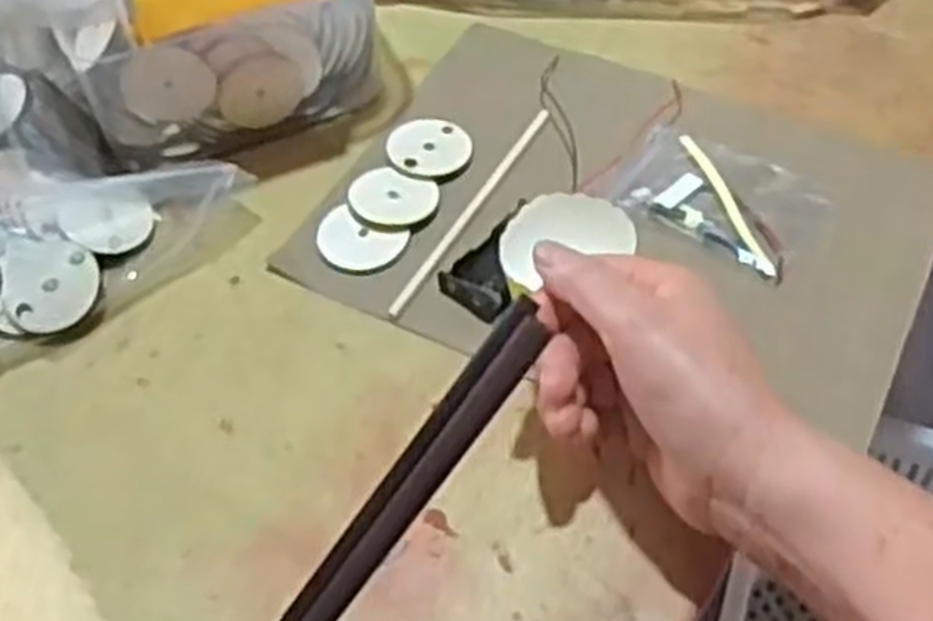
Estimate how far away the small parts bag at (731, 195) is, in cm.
54.4
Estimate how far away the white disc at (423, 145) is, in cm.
57.3
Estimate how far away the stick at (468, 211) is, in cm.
54.9
